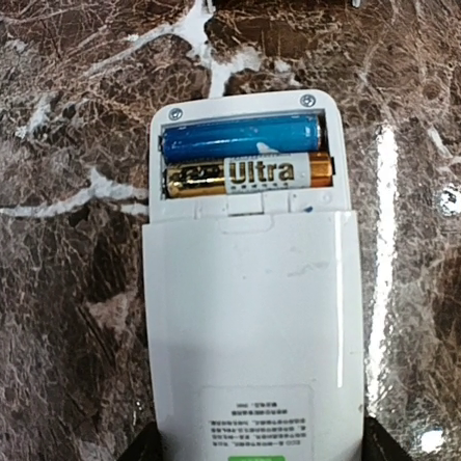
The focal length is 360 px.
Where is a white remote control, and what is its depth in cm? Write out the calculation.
Position in the image: (253, 343)
Endpoints: (145, 300), (361, 293)
Span in the image = sqrt((361 - 145)**2 + (300 - 293)**2) = 216 px
Actual span ~ 5.4 cm
Distance = focal length * actual span / span in the image = 360 * 5.4 / 216 = 9.0 cm
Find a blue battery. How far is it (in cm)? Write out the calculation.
Position in the image: (243, 135)
Endpoints: (161, 144), (321, 131)
Span in the image = sqrt((321 - 161)**2 + (144 - 131)**2) = 161 px
Actual span ~ 4.3 cm
Distance = focal length * actual span / span in the image = 360 * 4.3 / 161 = 9.6 cm
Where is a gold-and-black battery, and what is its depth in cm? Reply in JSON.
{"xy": [248, 173], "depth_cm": 8.8}
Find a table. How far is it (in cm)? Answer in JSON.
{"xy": [35, 312], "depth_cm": 10.5}
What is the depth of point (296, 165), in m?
0.087
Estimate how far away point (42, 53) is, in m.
0.113
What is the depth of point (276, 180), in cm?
8.7
